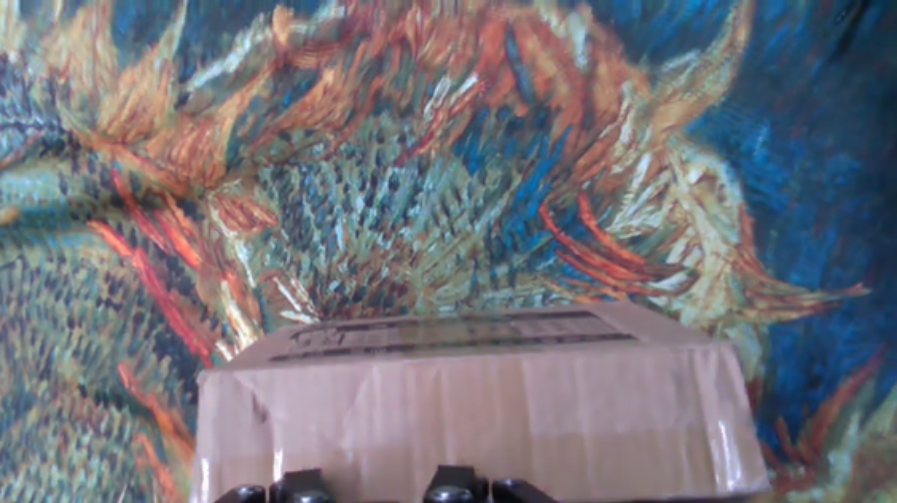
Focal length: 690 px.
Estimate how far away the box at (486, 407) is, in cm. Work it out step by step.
Actual span ≈ 20.4 cm
Opposite edges: (197, 421), (746, 396)
Span in pixels = √((746 - 197)² + (421 - 396)²) = 550 px
Depth = focal length × actual span / span in pixels = 690 × 20.4 / 550 = 25.6 cm
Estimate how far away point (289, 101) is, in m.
0.383
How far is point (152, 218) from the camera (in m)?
0.398
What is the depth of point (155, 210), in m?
0.396
